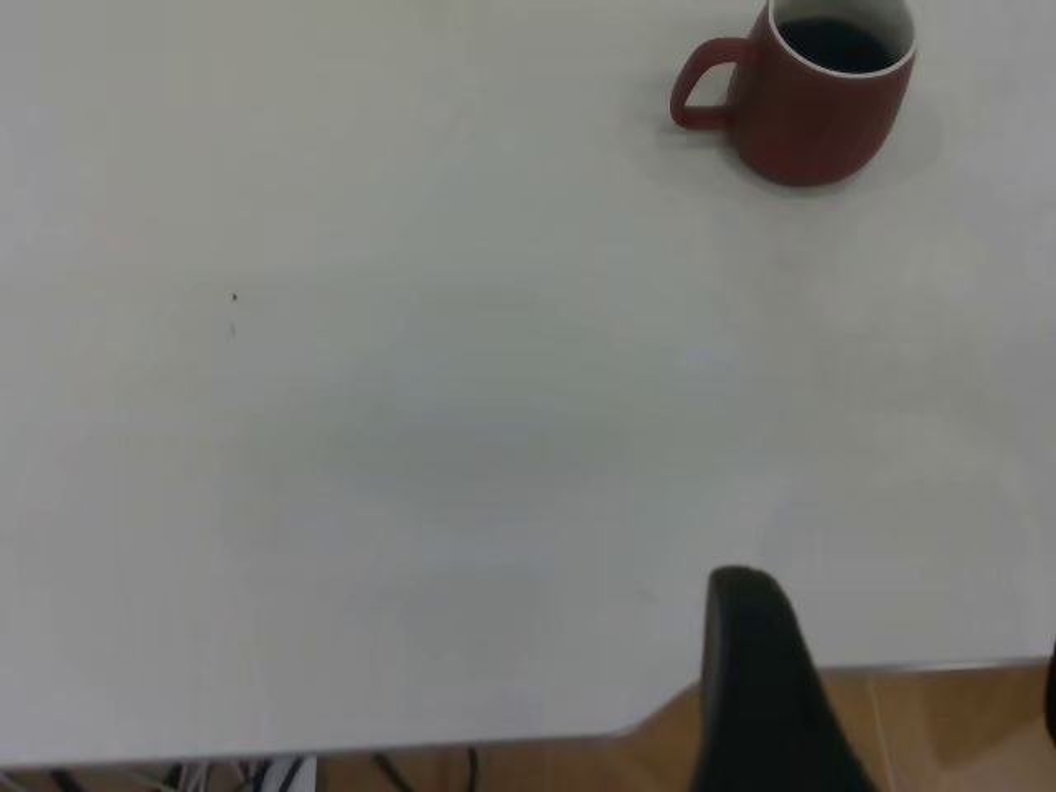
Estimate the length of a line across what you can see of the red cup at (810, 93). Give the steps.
Actual span: about 12.4 cm
Edges: (672, 93), (903, 93)
Apparent span = 903 - 672 = 231 px
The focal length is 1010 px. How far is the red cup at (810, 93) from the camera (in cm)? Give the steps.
Distance = focal length * actual span / apparent span = 1010 * 12.4 / 231 = 54.2 cm
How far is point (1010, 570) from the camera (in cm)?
49.2
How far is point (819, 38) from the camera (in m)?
0.562
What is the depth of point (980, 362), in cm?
54.2
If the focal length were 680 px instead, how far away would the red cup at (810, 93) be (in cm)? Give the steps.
Distance = focal length * actual span / apparent span = 680 * 12.4 / 231 = 36.5 cm
